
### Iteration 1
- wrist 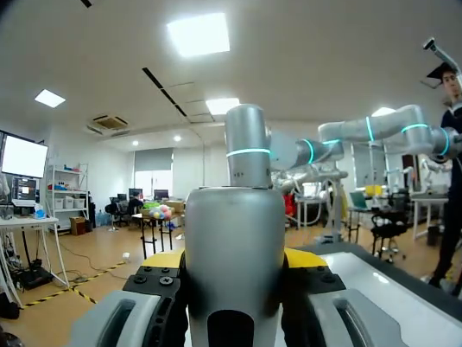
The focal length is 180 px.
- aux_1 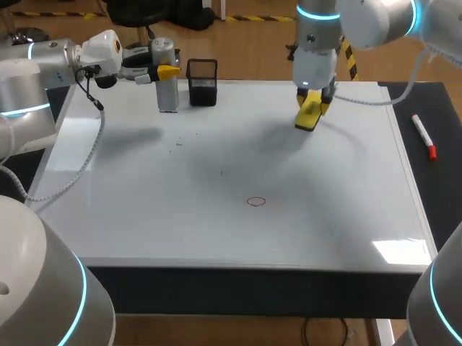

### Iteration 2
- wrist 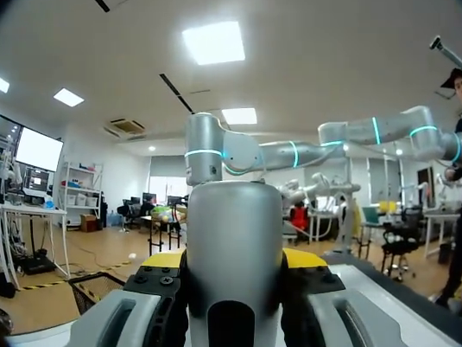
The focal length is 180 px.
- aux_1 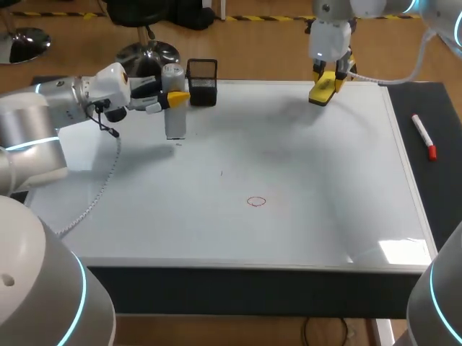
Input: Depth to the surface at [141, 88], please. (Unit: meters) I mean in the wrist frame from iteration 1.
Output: 2.42 metres
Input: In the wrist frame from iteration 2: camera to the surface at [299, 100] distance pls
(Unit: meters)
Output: 2.70 metres

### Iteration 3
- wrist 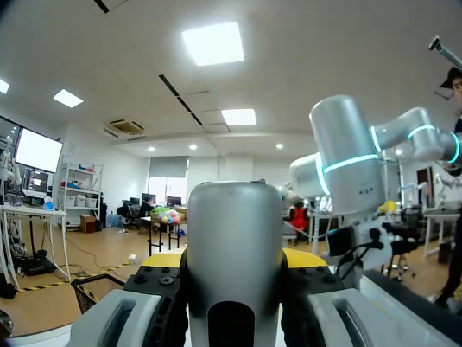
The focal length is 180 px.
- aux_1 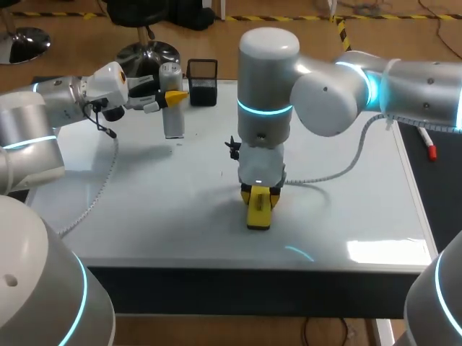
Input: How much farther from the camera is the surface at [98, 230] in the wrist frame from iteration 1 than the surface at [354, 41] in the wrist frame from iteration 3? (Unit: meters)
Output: 2.26 metres
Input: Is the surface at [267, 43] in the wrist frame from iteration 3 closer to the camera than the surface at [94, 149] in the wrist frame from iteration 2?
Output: yes
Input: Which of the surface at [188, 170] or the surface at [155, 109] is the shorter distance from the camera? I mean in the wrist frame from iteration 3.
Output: the surface at [155, 109]
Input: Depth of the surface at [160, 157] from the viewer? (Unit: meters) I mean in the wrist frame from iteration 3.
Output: 5.50 metres
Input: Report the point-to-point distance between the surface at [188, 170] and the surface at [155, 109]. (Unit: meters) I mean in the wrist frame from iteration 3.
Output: 2.48 metres
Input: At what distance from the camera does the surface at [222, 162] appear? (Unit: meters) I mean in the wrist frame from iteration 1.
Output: 5.01 metres
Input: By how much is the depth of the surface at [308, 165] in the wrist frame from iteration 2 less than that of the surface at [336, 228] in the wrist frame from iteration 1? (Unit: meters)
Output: 1.34 metres
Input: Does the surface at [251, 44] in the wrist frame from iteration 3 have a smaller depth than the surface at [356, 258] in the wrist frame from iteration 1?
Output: no
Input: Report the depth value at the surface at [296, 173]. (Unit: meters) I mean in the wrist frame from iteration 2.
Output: 4.78 metres
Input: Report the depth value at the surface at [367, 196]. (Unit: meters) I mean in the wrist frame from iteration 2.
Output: 4.26 metres
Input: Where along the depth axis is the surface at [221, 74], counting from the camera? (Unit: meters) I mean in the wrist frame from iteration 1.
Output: 2.34 metres
